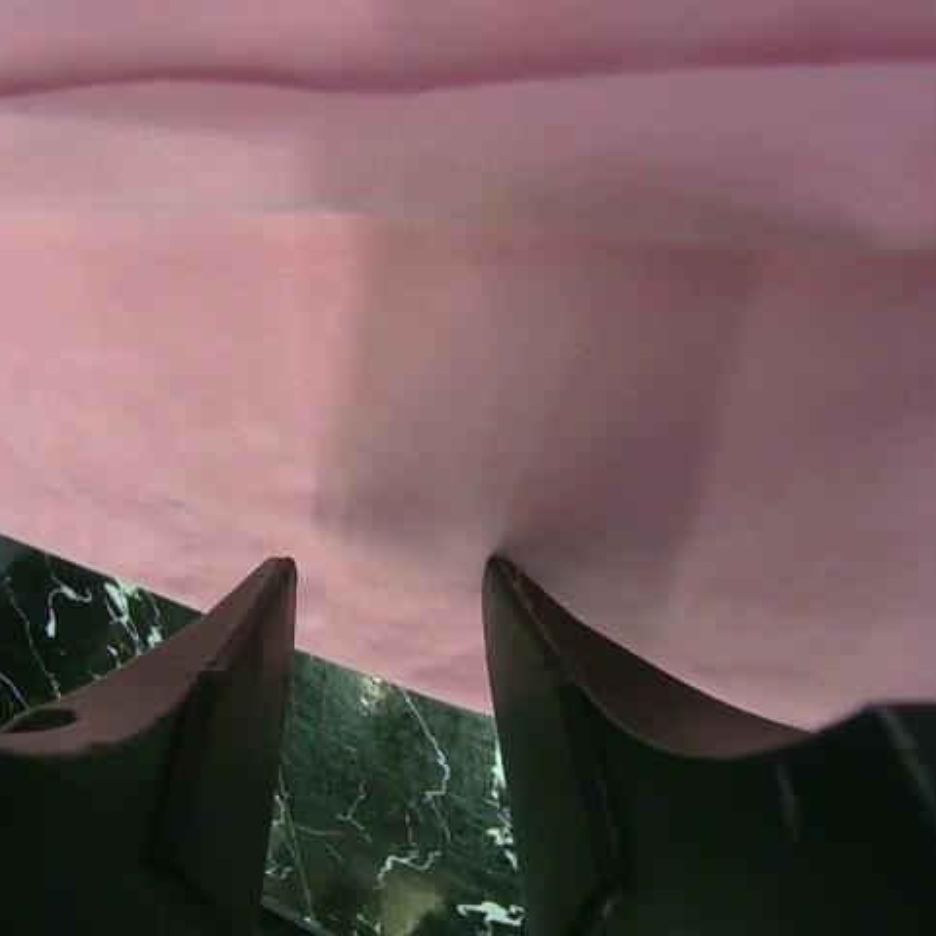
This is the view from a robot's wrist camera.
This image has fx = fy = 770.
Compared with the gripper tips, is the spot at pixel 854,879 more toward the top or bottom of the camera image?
The spot at pixel 854,879 is nearer the bottom of the camera image than the gripper tips.

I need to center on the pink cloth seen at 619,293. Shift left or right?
My answer: right.

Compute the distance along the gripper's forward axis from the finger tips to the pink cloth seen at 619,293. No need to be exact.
I'd say 0.01 m.

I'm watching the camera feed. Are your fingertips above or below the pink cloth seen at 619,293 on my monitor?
The fingertips appear below the pink cloth seen at 619,293 in the photo.

